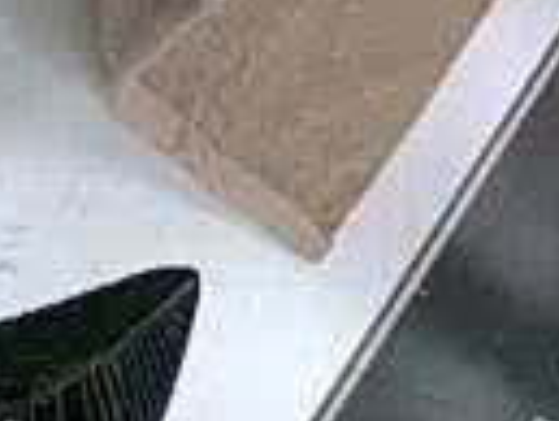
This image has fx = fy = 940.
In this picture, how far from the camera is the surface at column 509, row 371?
501.6cm

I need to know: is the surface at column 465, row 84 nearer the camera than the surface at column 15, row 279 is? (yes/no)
no

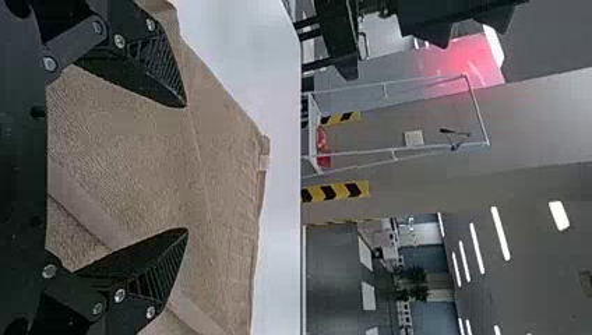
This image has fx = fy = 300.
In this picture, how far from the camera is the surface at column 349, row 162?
229.0cm

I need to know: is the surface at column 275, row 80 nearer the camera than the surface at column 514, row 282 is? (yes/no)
yes

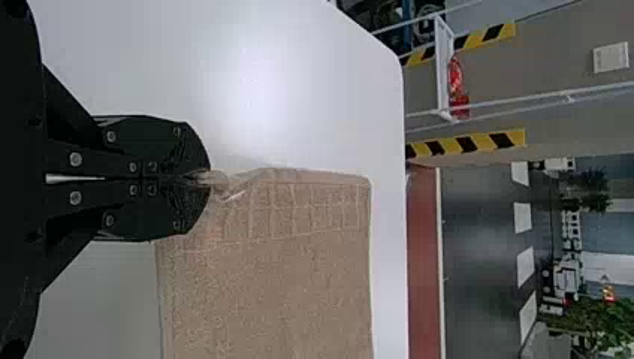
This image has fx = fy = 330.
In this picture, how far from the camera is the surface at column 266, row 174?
32.5cm

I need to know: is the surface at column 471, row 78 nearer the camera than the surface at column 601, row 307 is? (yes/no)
yes

